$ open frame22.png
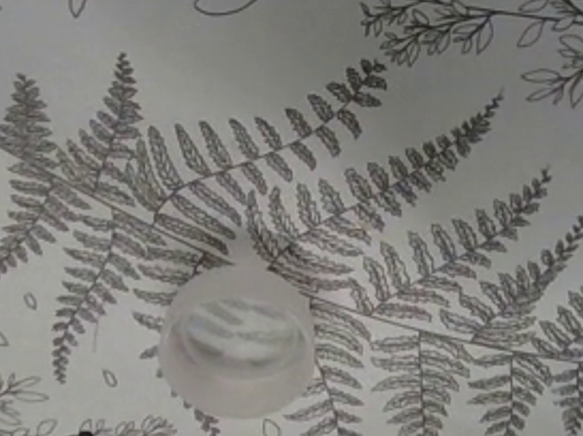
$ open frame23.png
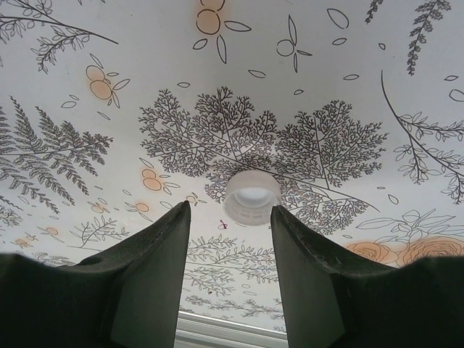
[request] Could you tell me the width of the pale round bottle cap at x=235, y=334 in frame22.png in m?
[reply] I'd say 0.03 m.
